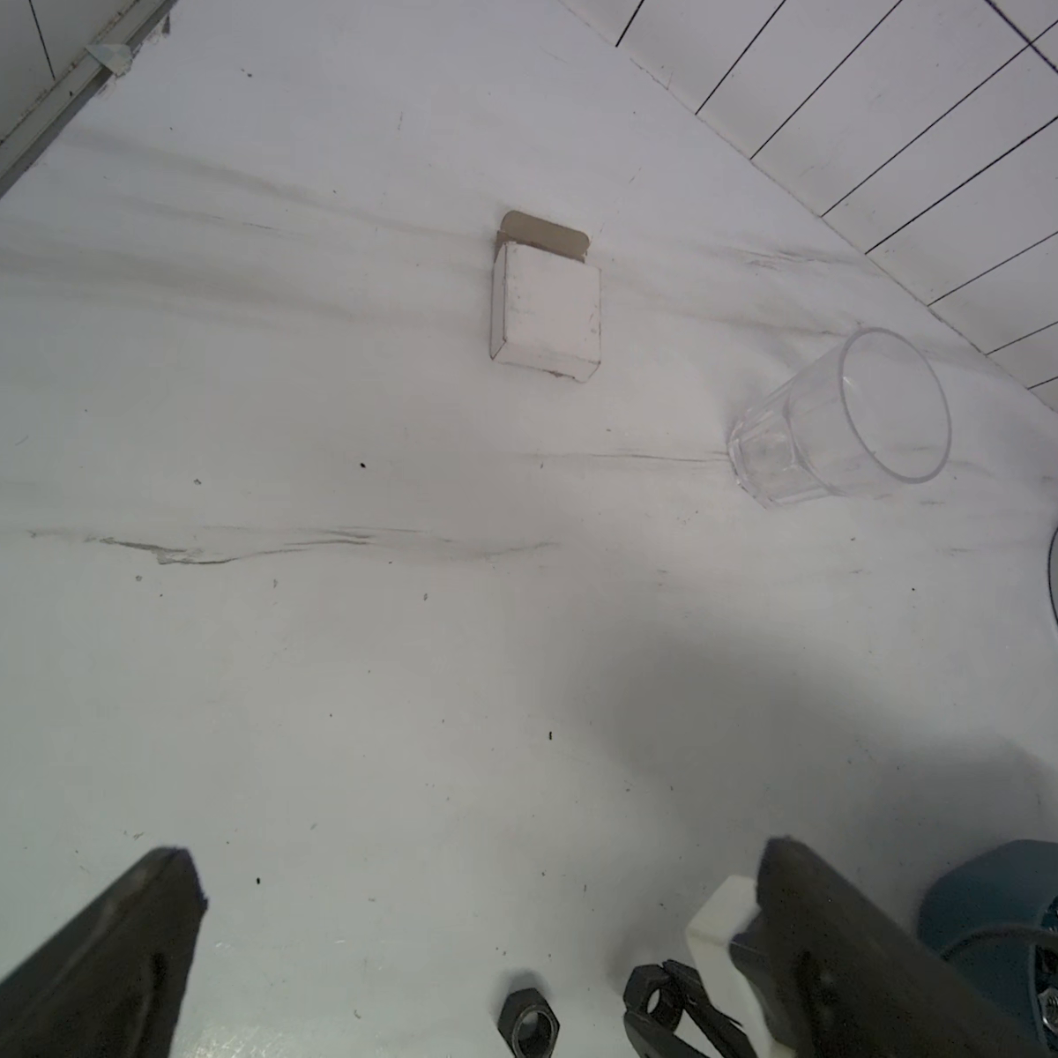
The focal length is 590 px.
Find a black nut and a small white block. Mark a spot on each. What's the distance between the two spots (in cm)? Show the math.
Black nut: at (528, 1023), depth: about 27.3 cm
Small white block: at (546, 288), depth: about 33.8 cm
Difference across the image: about 34.1 cm
Depth difference = 33.8 - 27.3 = 6.5 cm
Straight-line distance = sqrt(difference across the image^2 + depth difference^2) = sqrt(34.1^2 + 6.5^2) = 34.7 cm
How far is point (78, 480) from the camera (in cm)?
25.6
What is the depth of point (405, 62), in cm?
35.9
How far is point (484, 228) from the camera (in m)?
0.35
